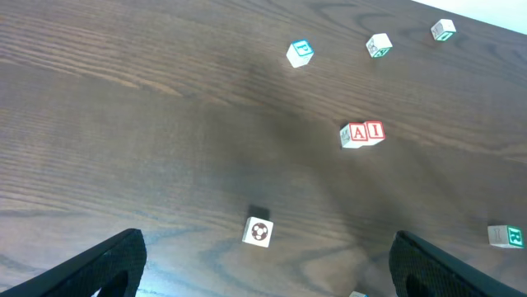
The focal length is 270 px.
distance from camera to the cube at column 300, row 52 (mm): 434
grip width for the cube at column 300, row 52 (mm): 41
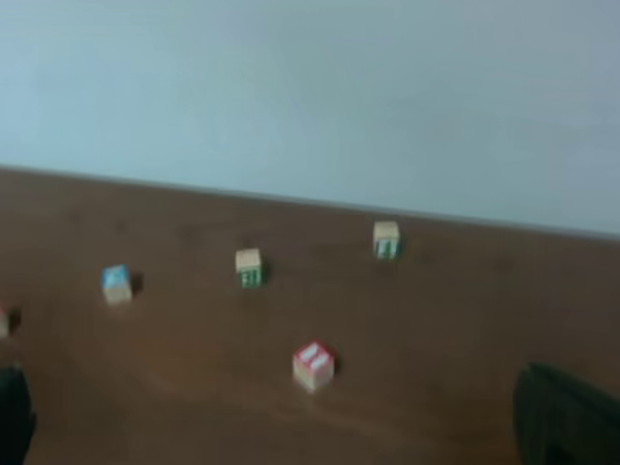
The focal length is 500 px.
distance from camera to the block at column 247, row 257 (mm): 618
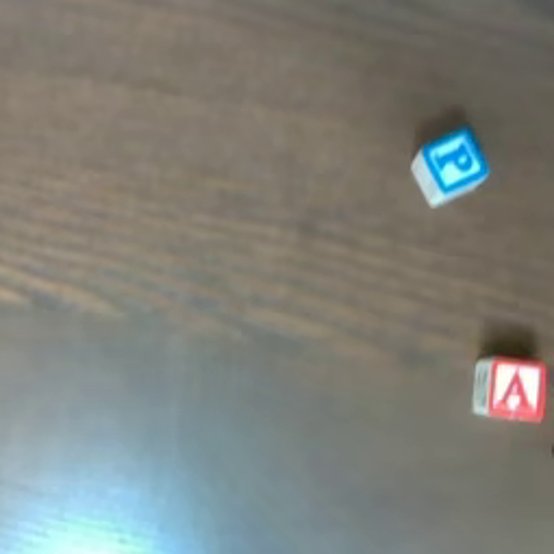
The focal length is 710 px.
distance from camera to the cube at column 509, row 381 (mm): 376
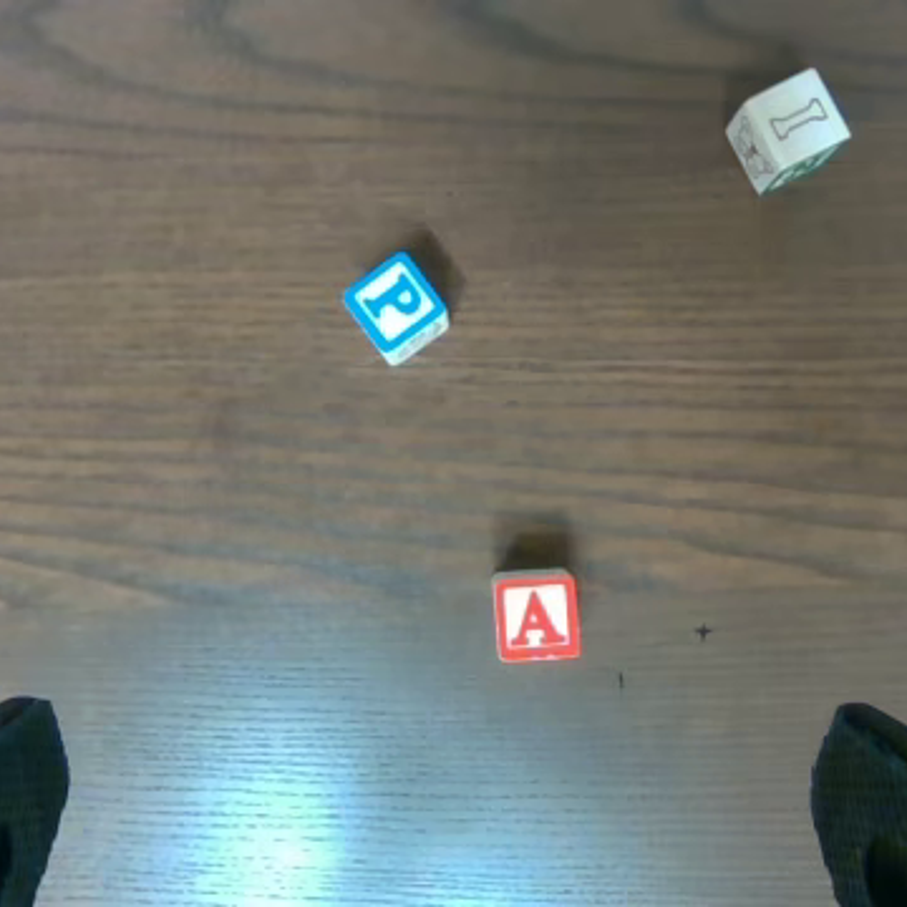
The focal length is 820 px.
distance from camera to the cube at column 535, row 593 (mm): 300
